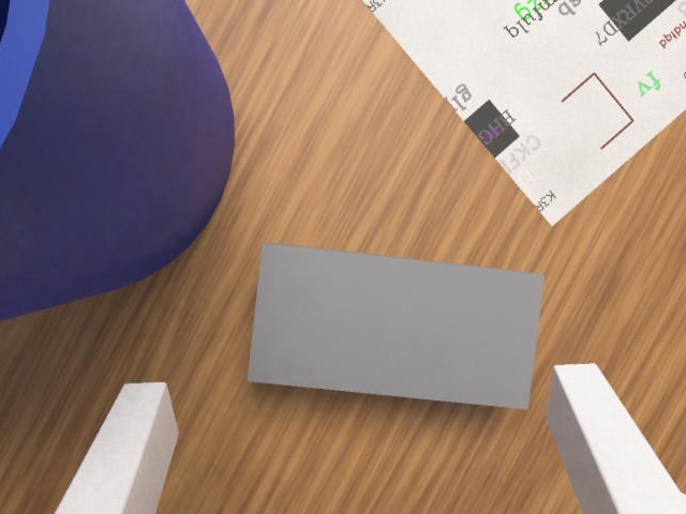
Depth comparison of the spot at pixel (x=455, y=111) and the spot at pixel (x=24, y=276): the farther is the spot at pixel (x=455, y=111).
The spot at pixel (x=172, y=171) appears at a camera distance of 0.10 meters.
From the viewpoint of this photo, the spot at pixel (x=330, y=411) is 0.17 meters away.
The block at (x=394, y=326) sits 0.15 meters from the camera.
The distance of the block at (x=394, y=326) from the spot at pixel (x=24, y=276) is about 0.09 meters.
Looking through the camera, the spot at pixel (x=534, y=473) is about 0.17 meters away.
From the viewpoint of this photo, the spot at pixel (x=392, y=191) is 0.16 meters away.
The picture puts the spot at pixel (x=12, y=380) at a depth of 0.16 meters.
